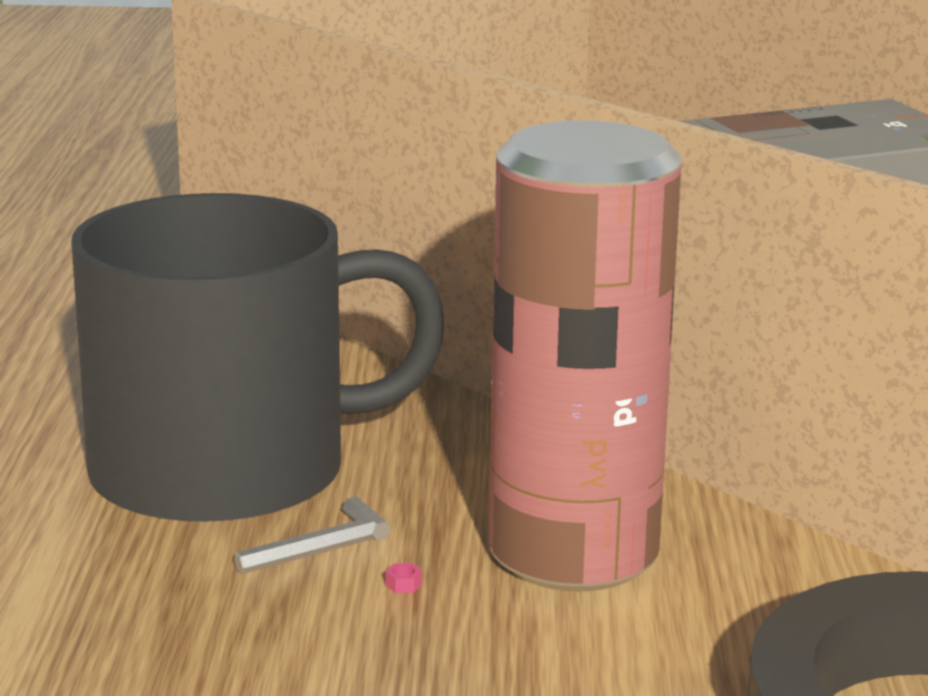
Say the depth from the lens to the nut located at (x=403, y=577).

About 0.579 m.

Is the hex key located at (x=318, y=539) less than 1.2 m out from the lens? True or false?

True.

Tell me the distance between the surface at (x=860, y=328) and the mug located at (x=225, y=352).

About 0.195 m.

